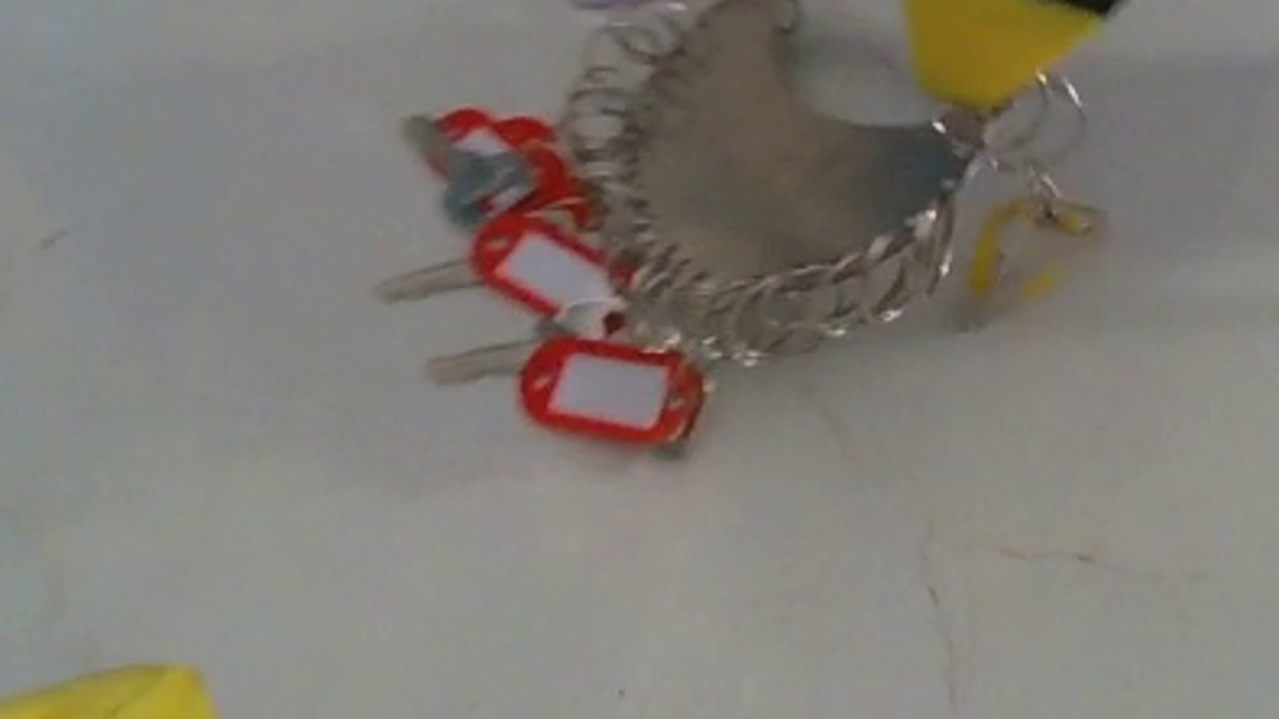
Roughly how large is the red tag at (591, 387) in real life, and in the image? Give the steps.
Physical size ≈ 4.5 cm
Opposite edges: (524, 374), (702, 409)
Apparent size = √((702 − 524)² + (409 − 374)²) = 181 px
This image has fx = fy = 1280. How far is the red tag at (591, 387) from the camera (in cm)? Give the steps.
Depth = focal length × physical size / apparent size = 1280 × 4.5 / 181 = 31.8 cm
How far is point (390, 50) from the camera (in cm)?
38.9
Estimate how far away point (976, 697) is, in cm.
25.6
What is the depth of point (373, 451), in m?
0.297
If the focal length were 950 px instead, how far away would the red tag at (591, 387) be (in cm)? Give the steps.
Depth = focal length × physical size / apparent size = 950 × 4.5 / 181 = 23.6 cm
